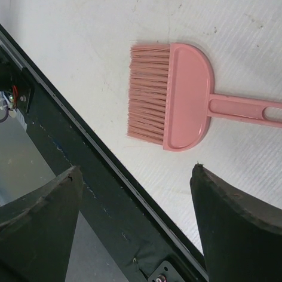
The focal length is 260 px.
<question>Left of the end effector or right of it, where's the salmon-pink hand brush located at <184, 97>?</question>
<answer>right</answer>
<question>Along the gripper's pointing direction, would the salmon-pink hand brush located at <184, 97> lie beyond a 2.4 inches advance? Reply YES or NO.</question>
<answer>YES</answer>
